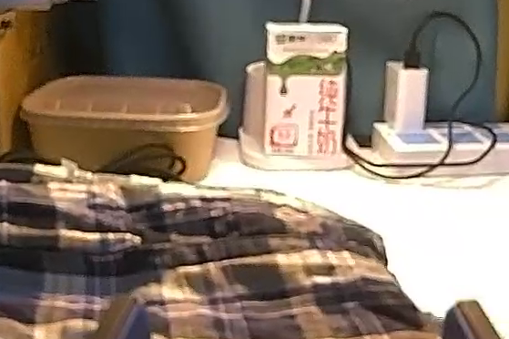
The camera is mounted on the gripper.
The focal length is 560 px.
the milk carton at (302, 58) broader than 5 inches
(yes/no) No
